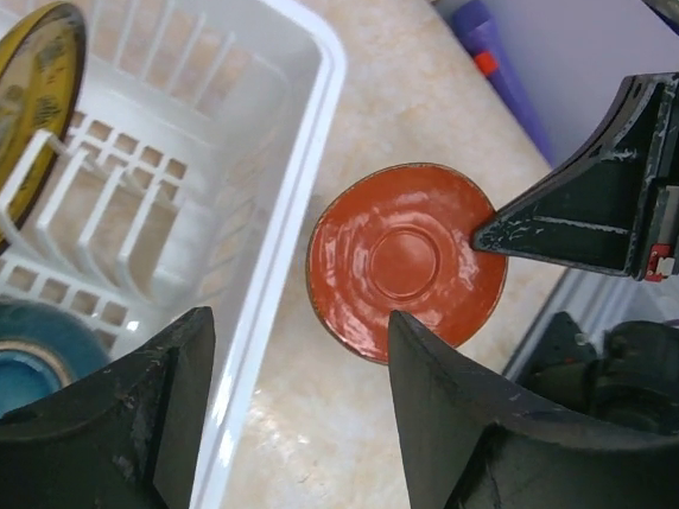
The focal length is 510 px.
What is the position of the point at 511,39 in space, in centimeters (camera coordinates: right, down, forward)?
(21.5, -27.2, 66.7)

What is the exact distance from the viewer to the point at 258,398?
377 millimetres

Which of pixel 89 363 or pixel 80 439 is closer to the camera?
pixel 80 439

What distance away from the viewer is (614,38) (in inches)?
23.68

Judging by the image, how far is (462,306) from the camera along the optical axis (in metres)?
0.315

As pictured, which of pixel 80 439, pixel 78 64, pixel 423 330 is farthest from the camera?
pixel 78 64

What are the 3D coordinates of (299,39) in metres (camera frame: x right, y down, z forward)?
(-0.024, -0.130, 0.308)

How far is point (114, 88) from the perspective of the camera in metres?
0.362

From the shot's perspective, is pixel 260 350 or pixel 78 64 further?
pixel 78 64

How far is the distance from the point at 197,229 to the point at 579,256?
0.743 feet

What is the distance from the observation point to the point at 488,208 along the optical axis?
311 millimetres

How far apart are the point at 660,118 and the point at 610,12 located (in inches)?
16.37

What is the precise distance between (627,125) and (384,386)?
0.270 metres

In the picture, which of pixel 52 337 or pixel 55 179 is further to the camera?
pixel 55 179

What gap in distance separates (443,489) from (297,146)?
21.5 cm

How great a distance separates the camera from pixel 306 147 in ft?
0.917

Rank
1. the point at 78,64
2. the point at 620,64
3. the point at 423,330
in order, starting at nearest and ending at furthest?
the point at 423,330
the point at 78,64
the point at 620,64

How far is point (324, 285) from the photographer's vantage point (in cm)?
29.2

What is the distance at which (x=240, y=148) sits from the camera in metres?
0.372

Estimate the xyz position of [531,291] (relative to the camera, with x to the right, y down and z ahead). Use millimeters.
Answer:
(207, 40, 577)

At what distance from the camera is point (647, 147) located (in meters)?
0.263

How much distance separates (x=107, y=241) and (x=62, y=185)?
0.063 m
